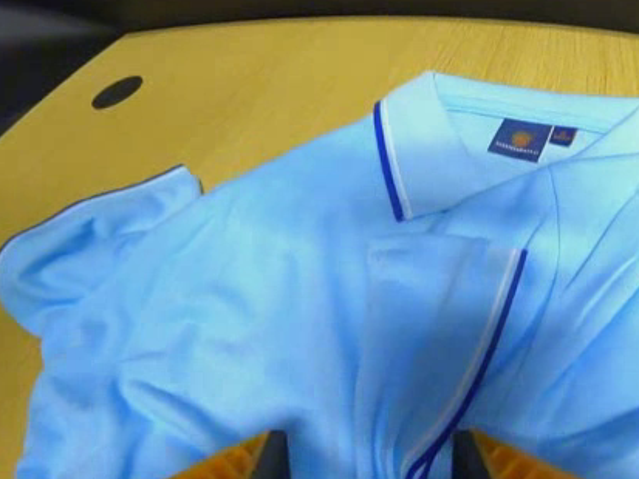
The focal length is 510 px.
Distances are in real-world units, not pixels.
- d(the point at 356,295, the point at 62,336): 15 centimeters
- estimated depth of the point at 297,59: 34 centimeters
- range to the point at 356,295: 21 centimeters
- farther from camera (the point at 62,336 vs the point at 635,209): the point at 62,336
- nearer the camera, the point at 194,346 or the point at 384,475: the point at 384,475
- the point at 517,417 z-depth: 15 centimeters
